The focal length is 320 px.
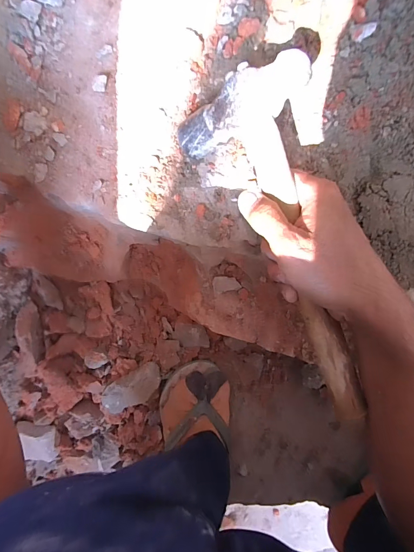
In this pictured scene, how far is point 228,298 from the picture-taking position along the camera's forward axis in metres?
0.399

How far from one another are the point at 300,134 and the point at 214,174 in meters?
0.090

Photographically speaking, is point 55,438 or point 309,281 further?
point 55,438

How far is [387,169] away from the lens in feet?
0.974

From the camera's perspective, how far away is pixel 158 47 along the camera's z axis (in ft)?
1.021

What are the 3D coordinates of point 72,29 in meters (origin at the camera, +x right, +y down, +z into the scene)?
(-0.135, -0.247, 0.320)

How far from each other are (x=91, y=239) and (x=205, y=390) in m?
0.278

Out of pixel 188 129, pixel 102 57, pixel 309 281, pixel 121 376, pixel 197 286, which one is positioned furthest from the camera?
pixel 121 376

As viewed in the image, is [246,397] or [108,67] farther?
[246,397]

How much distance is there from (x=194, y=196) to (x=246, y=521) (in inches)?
29.74

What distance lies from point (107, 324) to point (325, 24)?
1.511 ft

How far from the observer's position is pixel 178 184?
1.063ft

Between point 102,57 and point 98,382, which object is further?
point 98,382

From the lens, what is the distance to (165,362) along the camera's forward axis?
48.7cm

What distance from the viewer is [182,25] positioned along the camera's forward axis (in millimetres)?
307

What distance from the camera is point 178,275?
0.445 meters

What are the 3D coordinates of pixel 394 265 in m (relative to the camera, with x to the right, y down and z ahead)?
(0.178, -0.010, 0.303)

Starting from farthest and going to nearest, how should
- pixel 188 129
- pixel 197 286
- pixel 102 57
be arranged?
1. pixel 197 286
2. pixel 102 57
3. pixel 188 129

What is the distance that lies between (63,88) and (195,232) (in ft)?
0.658

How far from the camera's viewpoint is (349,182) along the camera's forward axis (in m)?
0.301

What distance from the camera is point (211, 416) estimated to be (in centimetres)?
47.8

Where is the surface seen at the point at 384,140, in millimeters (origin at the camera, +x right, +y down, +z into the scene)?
(163, -124, 293)

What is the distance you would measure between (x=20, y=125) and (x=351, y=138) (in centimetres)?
33.0
